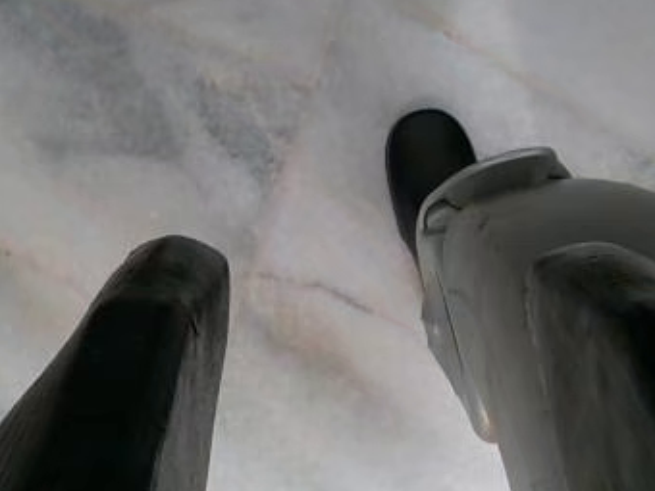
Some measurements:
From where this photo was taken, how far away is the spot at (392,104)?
I'd say 58.3 cm.
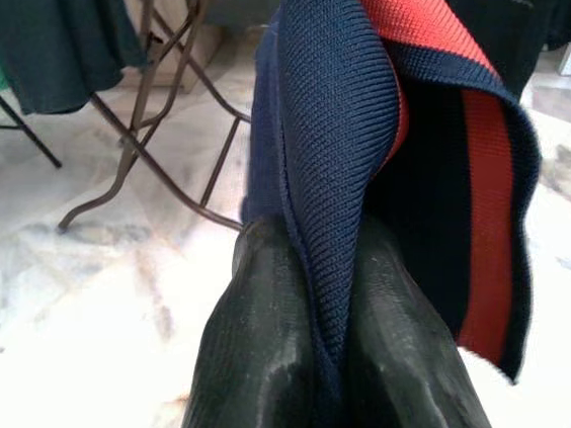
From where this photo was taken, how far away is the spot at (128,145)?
I'd say 79.8 cm.
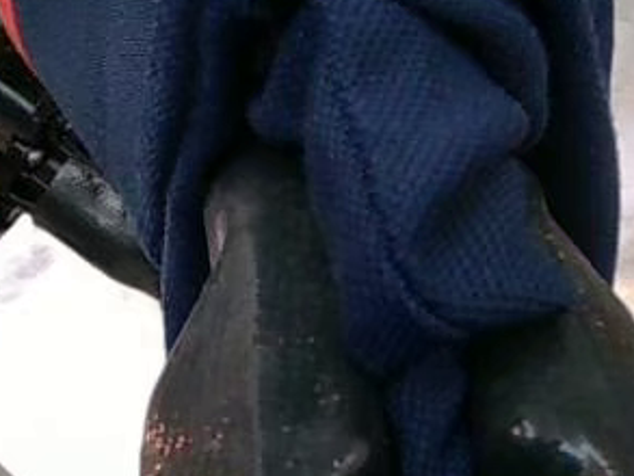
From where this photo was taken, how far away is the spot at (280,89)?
I'd say 7.1 cm.
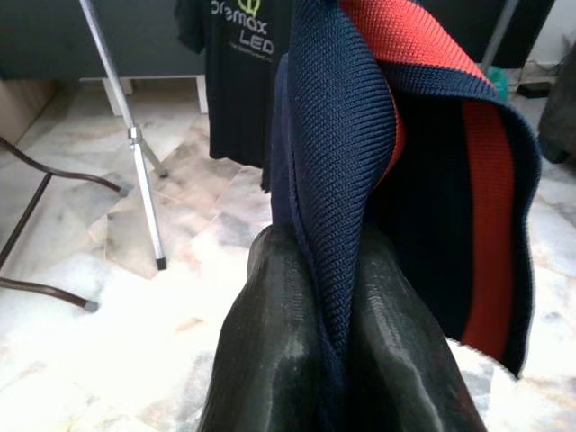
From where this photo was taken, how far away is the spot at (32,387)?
I'd say 76.2 cm.
